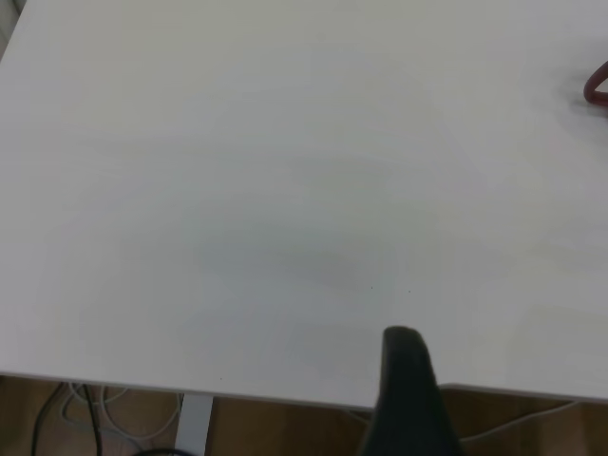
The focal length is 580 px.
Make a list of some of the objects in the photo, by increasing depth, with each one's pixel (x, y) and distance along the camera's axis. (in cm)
1. black cable: [42, 413]; 156.5 cm
2. white cable: [73, 394]; 158.6 cm

